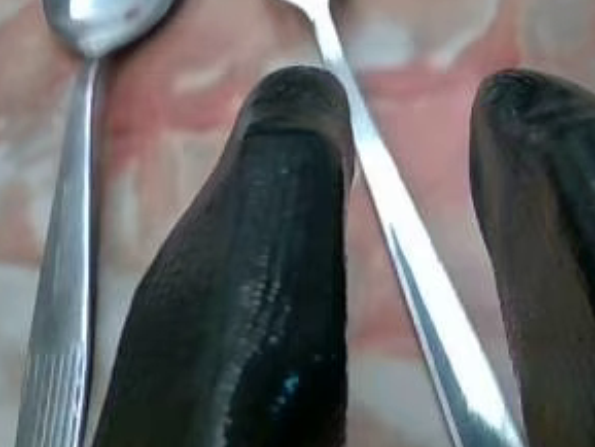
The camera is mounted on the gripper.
Give me the range from the camera to the spot at pixel <423, 186>. Answer in cm. Leave out the unit. 15.3
Please tell me the depth of the spot at pixel <161, 272> as seen from the camera. Answer in cm. Leave out the unit. 6.9
quick check: the spot at pixel <108, 287> or the spot at pixel <283, 192> closer to cam? spot at pixel <283, 192>
Is the spot at pixel <583, 13> nearer the camera than the spot at pixel <38, 93>, or is it the reverse? spot at pixel <583, 13>
How far is the spot at pixel <151, 186> from where the picture was taken (cm)? Leave out the unit. 17.1
